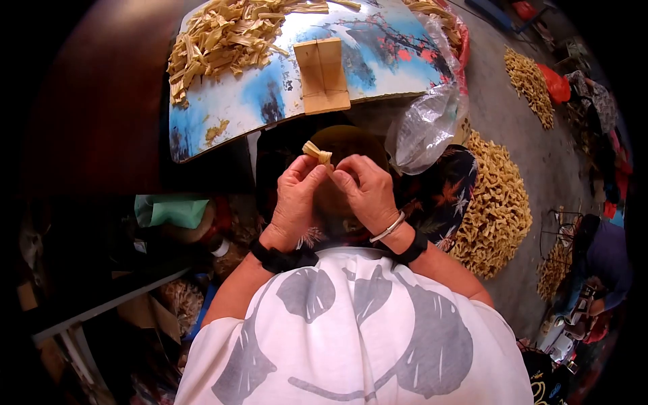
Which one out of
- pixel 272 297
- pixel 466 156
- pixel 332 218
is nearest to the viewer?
pixel 272 297

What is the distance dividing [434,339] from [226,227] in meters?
0.829

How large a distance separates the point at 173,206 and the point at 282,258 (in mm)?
475

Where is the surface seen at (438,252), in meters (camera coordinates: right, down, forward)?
(0.179, 0.050, 0.288)

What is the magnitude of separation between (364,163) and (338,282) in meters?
0.172

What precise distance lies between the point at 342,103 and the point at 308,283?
272 mm

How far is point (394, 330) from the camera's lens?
0.173 m

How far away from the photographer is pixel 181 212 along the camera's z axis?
1.842 ft

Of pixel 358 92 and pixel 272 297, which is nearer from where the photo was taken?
pixel 272 297

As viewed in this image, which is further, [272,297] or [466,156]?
[466,156]

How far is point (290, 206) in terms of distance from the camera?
0.292m

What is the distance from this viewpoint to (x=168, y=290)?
52.2 centimetres

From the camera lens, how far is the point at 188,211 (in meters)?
0.583

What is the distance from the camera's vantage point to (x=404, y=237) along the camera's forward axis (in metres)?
0.289

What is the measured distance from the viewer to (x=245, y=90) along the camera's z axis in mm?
306

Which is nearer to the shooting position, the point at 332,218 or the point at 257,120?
the point at 257,120

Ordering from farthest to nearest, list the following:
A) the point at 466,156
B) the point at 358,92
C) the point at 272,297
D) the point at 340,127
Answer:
the point at 340,127 → the point at 466,156 → the point at 358,92 → the point at 272,297

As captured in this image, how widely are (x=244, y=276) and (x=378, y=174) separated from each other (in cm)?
24.7

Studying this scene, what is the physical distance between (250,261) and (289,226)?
0.267 ft

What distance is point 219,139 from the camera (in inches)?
12.45

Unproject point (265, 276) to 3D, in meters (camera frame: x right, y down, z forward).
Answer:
(-0.085, 0.082, 0.290)

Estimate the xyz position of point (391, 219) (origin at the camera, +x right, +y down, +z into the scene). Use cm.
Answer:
(9.7, -0.2, 29.1)

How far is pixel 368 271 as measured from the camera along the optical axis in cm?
27.9
